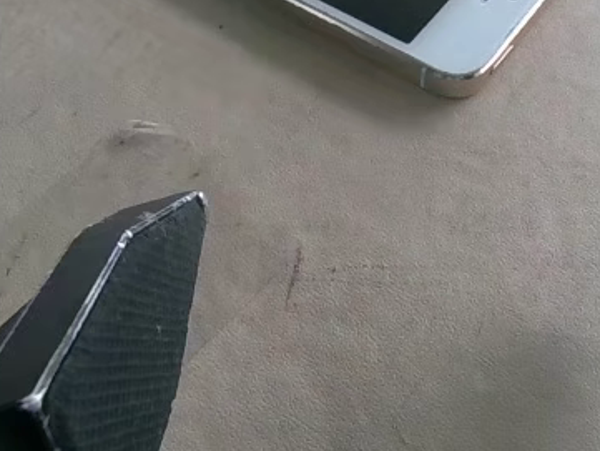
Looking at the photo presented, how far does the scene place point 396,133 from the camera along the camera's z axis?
0.452 ft

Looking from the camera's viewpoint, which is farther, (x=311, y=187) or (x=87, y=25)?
(x=87, y=25)

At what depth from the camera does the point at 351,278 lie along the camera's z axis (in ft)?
0.402

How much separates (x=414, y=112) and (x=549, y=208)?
1.40 inches

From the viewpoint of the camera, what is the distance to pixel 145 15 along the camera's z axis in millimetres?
162

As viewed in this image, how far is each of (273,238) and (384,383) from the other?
0.035 meters

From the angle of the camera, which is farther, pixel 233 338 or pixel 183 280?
pixel 233 338

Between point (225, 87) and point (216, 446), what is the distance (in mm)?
76

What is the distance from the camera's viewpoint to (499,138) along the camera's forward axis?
134mm

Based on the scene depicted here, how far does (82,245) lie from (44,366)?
18mm

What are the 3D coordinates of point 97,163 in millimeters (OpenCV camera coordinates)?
(-42, -13, 142)

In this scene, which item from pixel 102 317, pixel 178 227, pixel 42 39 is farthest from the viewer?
pixel 42 39

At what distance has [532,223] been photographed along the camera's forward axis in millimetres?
124

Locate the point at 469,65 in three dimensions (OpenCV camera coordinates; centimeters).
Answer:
(3.7, -3.5, 13.7)

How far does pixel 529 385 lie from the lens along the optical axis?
10.9 cm

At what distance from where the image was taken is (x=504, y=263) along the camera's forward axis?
0.395ft

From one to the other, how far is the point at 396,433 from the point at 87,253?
0.059 meters

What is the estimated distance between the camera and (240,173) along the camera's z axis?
137 mm

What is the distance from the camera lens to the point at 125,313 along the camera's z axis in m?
0.075

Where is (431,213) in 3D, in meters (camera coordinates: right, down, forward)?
(0.026, -0.002, 0.127)

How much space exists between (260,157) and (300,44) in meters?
0.033

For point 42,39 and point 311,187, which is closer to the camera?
point 311,187

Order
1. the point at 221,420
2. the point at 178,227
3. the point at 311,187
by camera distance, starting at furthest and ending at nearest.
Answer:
the point at 311,187 → the point at 221,420 → the point at 178,227
